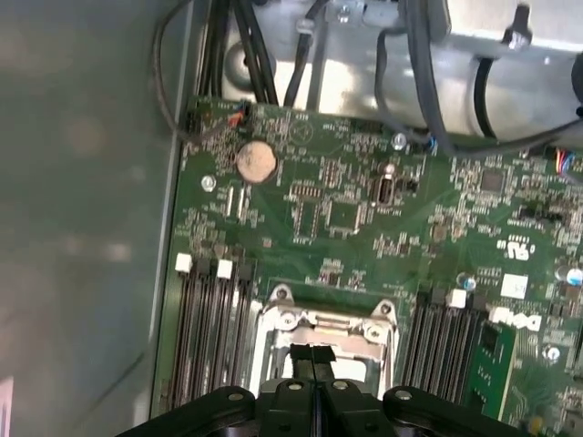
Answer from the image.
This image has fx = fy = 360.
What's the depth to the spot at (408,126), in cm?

Close to 19.5 centimetres.

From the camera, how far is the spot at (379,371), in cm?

Somewhere near 19.5 centimetres.

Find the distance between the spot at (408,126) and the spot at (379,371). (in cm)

Somewhere around 13.5 centimetres.

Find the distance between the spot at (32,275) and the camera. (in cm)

The spot at (32,275) sits about 9.4 centimetres away.

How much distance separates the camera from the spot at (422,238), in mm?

The camera is 192 millimetres from the spot at (422,238).

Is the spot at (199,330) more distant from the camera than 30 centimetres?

nope

